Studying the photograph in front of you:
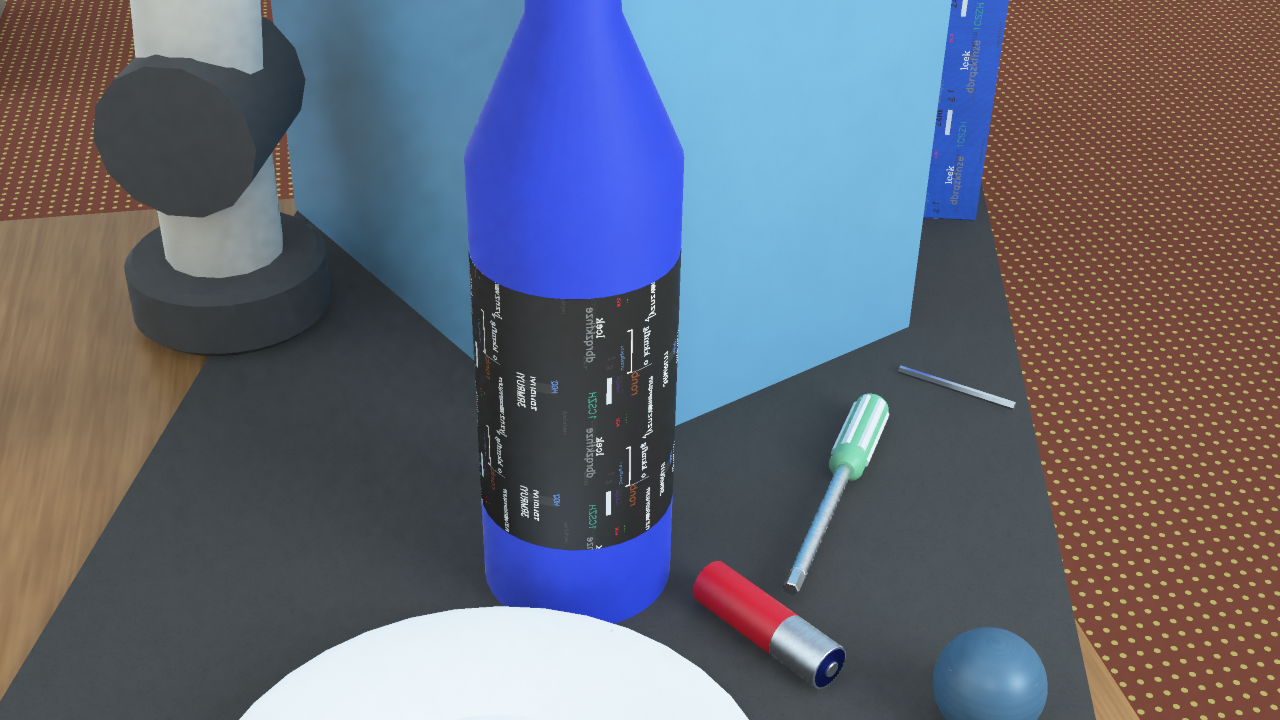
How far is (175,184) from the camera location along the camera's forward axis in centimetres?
71.3

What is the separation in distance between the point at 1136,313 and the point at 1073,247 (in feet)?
0.706

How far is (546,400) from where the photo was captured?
0.542 metres

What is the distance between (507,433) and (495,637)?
79 millimetres

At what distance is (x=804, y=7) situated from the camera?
64.3 centimetres

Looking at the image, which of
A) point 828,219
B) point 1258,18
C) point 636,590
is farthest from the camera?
point 1258,18

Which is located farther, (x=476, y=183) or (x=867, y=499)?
(x=867, y=499)

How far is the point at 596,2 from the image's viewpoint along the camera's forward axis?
19.16 inches

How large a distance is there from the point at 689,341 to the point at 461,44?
0.166m

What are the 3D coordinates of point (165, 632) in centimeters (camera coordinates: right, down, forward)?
(-18.4, 10.6, 59.4)

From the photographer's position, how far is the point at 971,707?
1.750 ft

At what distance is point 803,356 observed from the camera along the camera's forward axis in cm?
75.1

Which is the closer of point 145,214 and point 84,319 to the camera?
point 84,319

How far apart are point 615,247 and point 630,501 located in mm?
110

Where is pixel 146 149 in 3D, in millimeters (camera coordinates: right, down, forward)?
(-227, -97, 705)

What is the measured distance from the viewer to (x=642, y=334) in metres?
0.536

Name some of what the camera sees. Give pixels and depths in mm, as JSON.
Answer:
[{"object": "ball", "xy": [989, 677], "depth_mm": 531}, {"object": "battery", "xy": [769, 624], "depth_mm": 580}]

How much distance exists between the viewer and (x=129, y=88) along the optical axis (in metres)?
0.689
